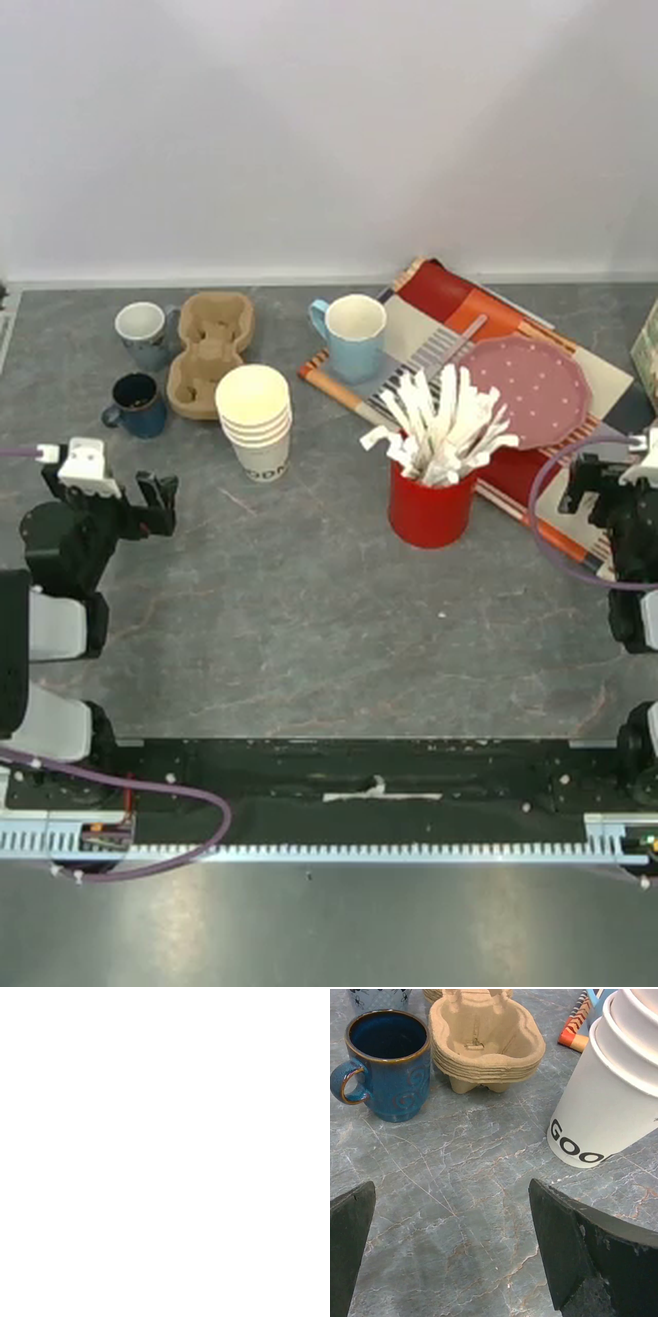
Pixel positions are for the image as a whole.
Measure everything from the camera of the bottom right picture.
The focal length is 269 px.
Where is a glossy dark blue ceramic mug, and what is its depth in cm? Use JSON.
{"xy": [387, 1061], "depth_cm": 18.6}
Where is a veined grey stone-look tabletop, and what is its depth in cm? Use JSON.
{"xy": [438, 1228], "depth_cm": 21.1}
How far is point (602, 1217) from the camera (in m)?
0.09
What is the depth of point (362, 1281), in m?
0.19
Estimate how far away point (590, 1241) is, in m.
0.08
